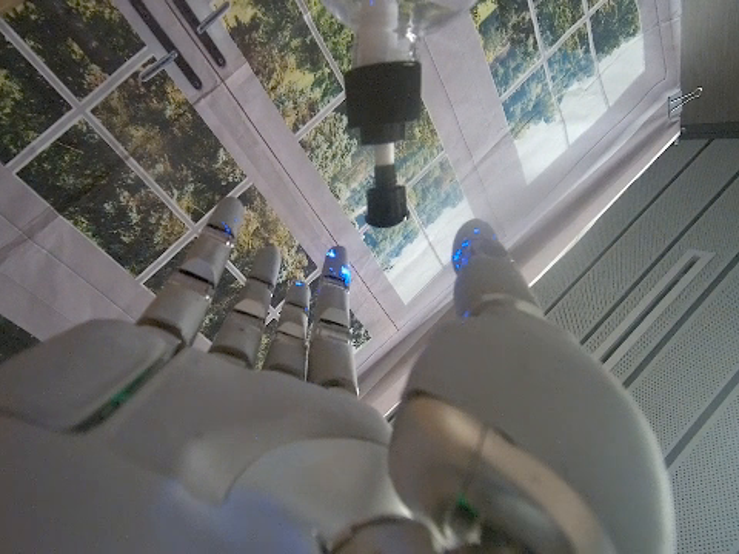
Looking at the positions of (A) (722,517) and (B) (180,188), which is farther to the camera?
(A) (722,517)

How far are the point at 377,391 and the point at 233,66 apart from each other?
2.080 ft

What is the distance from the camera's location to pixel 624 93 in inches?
34.45

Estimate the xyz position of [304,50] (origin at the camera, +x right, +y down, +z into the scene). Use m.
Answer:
(-0.103, -0.323, 0.536)

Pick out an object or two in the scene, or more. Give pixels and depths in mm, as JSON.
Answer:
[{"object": "dark nozzle cap", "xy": [382, 99], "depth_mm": 137}]

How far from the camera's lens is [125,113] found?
1.472ft

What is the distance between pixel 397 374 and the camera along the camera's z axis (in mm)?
789

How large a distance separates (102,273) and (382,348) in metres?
0.54

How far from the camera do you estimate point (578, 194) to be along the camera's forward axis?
0.90 m

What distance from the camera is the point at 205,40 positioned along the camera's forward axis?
0.47 meters

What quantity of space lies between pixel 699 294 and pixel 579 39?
42.56 inches

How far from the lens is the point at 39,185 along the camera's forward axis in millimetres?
424

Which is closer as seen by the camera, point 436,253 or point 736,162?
point 436,253

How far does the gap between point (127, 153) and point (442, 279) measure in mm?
625

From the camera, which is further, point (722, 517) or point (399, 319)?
point (722, 517)

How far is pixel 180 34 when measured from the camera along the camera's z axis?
1.496 ft

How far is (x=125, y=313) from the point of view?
0.51 meters

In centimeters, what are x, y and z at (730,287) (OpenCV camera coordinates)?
(125.3, 3.6, 132.6)
